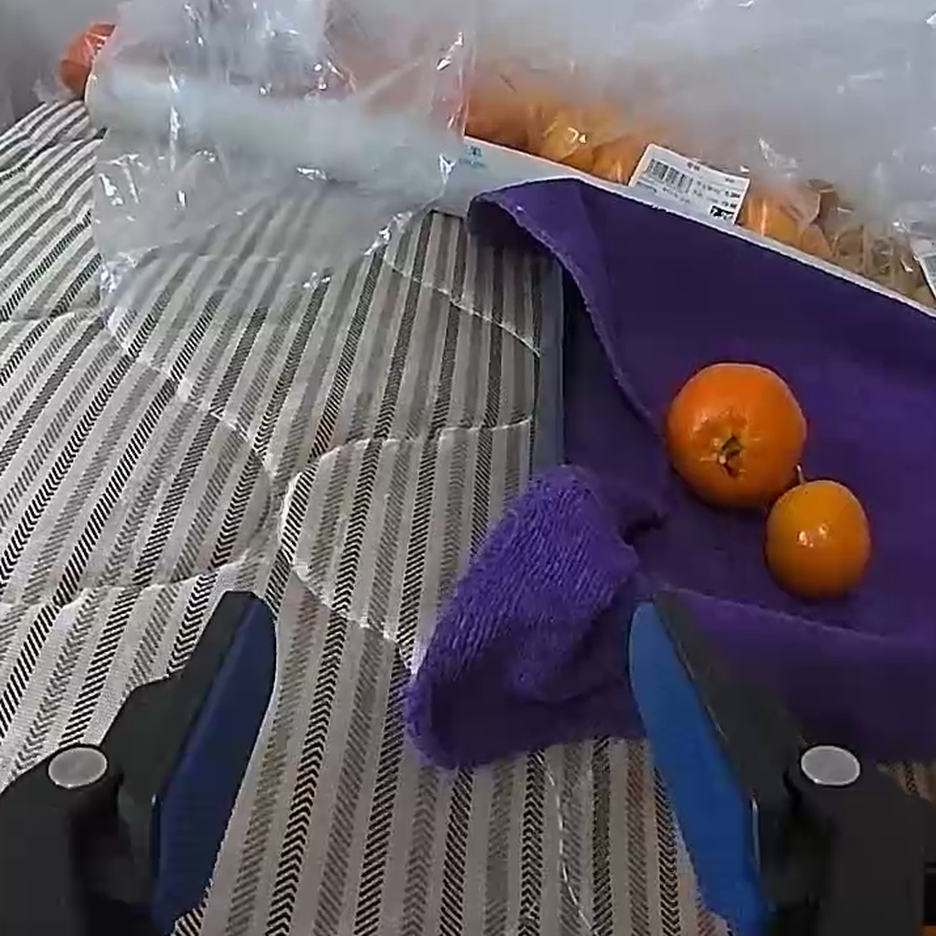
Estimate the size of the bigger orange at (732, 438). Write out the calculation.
True span ≈ 4.2 cm
Edge pixels: (714, 504), (754, 364)
Span in the image = √((754 - 714)² + (504 - 364)²) = 146 px
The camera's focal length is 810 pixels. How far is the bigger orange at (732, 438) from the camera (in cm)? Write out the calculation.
Distance from the camera = focal length · true span / span in the image = 810 · 4.2 / 146 = 23.3 cm
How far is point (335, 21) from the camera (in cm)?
27.4
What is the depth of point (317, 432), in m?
0.223
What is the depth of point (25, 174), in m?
0.290
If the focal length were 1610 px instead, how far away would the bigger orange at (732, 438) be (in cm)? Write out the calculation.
Distance from the camera = focal length · true span / span in the image = 1610 · 4.2 / 146 = 46.3 cm
